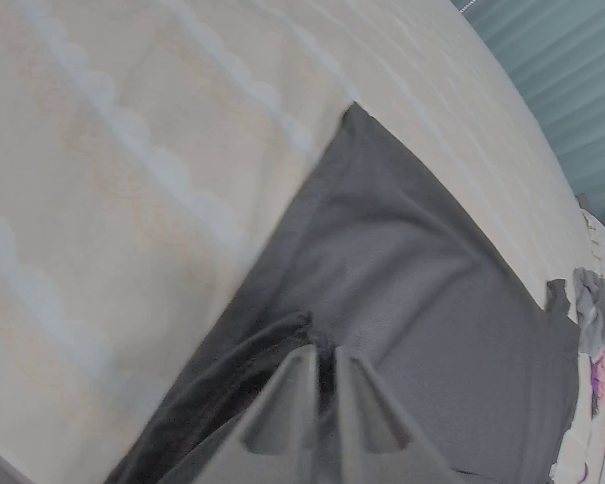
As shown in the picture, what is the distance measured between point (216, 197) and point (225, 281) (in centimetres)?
4.0

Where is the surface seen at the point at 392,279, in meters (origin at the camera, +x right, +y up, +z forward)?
(0.055, -0.024, 0.159)

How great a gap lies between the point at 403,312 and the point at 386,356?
0.098 feet

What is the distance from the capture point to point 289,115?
158 mm

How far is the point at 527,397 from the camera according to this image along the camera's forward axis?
0.22 meters

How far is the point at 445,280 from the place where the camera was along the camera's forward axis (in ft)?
0.61

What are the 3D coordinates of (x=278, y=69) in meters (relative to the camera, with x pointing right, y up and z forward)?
(-0.019, 0.119, 0.163)

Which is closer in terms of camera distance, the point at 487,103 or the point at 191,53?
the point at 191,53

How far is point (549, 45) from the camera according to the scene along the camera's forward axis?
0.74m

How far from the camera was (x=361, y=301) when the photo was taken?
0.473 feet

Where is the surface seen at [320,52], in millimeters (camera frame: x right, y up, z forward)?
(13, 156, 189)

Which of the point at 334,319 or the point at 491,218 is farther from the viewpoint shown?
the point at 491,218

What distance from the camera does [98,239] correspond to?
9.7 centimetres

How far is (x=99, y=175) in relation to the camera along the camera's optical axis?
0.10 m

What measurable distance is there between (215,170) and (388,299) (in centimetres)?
12.1

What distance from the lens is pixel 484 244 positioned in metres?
0.22

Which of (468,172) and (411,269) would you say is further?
(468,172)

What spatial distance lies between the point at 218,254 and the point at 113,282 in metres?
0.05

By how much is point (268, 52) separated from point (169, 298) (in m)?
0.17

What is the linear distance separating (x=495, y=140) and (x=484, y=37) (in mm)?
1163

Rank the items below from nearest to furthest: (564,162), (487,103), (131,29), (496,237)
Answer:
1. (131,29)
2. (496,237)
3. (487,103)
4. (564,162)

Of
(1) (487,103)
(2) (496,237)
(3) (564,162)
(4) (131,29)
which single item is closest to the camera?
(4) (131,29)

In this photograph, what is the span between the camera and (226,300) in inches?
4.64
